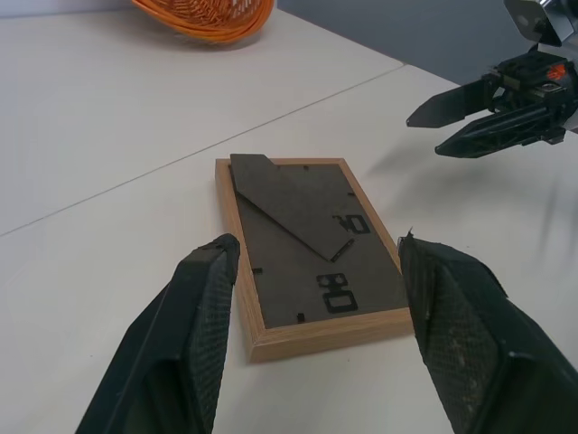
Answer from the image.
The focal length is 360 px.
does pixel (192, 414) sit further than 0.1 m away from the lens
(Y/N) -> N
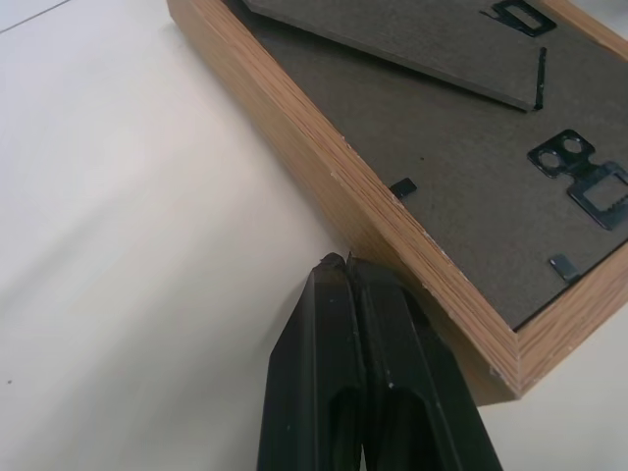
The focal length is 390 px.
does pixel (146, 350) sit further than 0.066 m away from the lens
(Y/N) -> Y
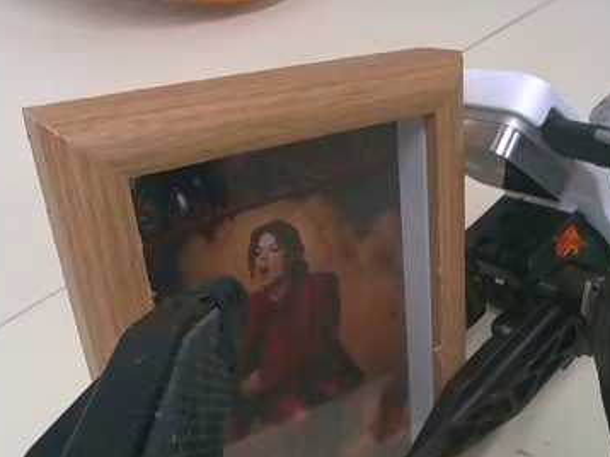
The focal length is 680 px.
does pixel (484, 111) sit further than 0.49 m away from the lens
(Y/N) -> N
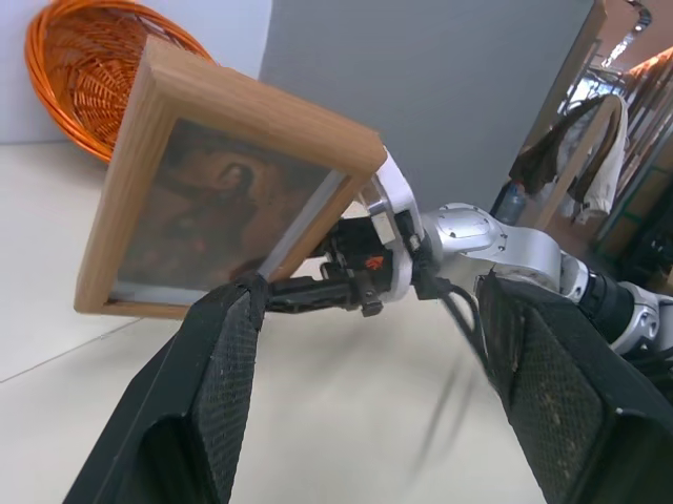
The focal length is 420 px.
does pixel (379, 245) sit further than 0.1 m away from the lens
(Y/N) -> Y
